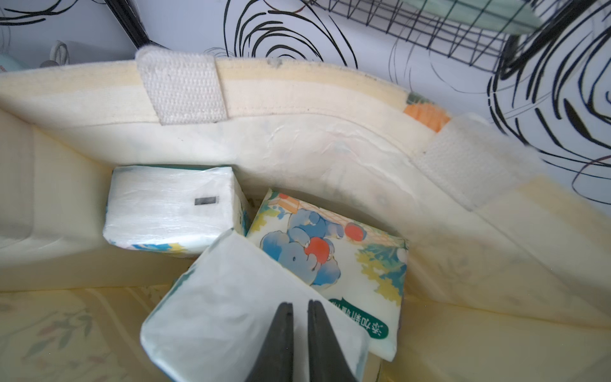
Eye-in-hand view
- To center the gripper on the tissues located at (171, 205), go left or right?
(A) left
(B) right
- A
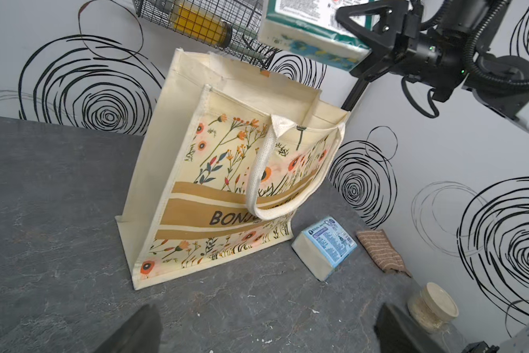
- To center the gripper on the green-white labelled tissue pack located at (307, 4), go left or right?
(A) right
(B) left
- A
